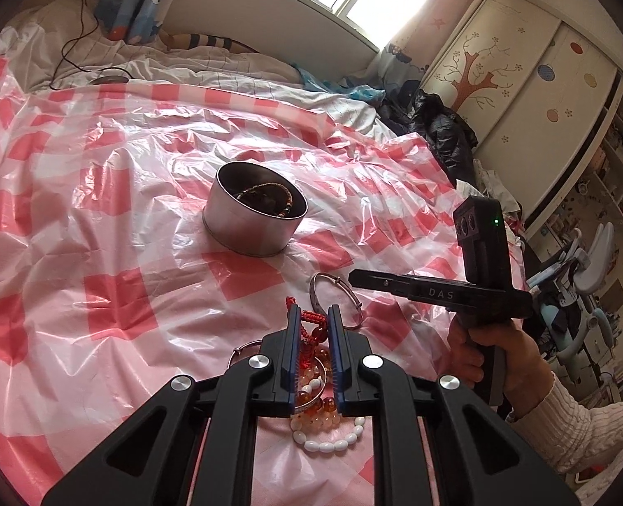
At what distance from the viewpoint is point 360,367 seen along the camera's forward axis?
0.08m

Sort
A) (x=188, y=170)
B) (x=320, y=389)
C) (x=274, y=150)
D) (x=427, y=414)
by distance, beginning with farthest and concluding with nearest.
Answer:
(x=274, y=150) > (x=188, y=170) > (x=320, y=389) > (x=427, y=414)

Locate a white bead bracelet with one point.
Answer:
(329, 444)

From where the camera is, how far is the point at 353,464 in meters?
0.13

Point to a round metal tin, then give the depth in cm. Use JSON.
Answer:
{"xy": [253, 218], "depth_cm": 21.1}

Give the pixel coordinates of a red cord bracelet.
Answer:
(309,314)

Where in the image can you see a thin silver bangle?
[239, 349]

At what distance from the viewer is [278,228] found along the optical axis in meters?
0.23

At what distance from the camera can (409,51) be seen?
1.00m

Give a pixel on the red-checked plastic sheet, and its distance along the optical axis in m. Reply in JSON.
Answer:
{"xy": [107, 228], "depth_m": 0.157}

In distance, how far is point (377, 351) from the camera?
0.22m

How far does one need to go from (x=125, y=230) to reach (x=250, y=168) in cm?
15.1

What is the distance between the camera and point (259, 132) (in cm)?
44.6

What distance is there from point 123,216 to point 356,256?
26.7cm

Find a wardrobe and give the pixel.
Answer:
(519, 84)

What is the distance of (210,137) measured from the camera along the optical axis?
0.34m

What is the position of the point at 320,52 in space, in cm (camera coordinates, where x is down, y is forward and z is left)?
(-100.7, 98.0, -4.5)

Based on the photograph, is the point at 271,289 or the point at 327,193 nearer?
the point at 271,289

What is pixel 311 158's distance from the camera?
0.49 meters

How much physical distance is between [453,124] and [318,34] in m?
0.77

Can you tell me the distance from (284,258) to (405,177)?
56.6 cm

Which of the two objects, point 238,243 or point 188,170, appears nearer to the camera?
point 238,243

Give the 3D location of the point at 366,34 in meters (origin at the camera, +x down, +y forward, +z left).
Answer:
(-1.220, 0.999, -0.312)
